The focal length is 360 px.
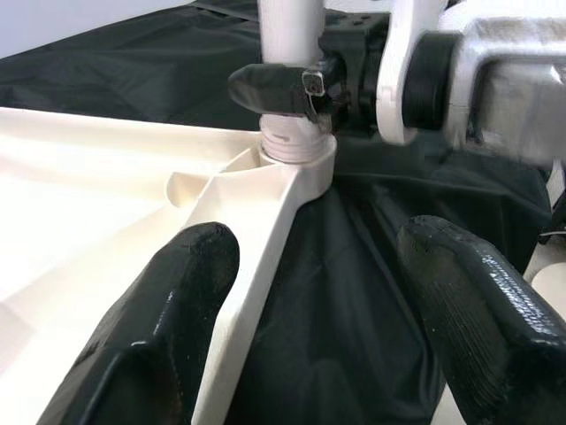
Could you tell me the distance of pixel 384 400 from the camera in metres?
0.185

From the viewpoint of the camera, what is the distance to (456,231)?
0.270 ft

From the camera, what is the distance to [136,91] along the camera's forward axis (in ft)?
1.231

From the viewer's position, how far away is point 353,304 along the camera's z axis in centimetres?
21.7

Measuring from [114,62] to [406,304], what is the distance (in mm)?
404

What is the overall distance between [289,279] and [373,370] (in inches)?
2.76

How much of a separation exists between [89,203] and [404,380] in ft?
0.745

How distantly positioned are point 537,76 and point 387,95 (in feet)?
0.178

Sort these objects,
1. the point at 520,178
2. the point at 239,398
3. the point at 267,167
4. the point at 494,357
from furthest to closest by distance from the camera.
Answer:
the point at 520,178 → the point at 267,167 → the point at 239,398 → the point at 494,357

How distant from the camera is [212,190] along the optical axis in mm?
226

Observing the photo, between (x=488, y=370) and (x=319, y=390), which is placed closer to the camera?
(x=488, y=370)

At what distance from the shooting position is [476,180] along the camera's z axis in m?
0.282

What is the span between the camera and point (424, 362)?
0.197 m

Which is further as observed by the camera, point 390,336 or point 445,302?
point 390,336

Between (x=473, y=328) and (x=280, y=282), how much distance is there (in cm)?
16.7

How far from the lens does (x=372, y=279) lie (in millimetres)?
228

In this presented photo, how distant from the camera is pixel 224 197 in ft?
0.758

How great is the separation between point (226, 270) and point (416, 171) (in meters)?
0.235

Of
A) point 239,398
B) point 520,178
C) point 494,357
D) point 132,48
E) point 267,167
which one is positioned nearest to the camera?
point 494,357

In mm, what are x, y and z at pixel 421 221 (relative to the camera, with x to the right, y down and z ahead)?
(34, 2, 93)

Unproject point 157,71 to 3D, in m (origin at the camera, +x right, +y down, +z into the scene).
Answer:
(-0.142, -0.155, 0.402)

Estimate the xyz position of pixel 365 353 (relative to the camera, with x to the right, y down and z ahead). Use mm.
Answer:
(43, 77, 198)

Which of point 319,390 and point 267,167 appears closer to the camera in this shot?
point 319,390
